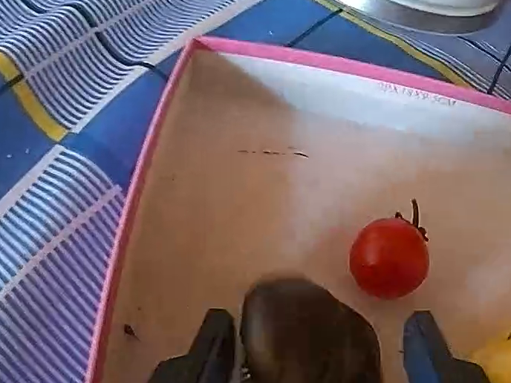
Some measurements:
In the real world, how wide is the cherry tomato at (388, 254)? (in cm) 2.6
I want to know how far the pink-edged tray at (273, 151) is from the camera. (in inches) 6.8
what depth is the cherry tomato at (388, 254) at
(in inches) 5.4
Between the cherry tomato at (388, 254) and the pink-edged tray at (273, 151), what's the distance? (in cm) 6.3
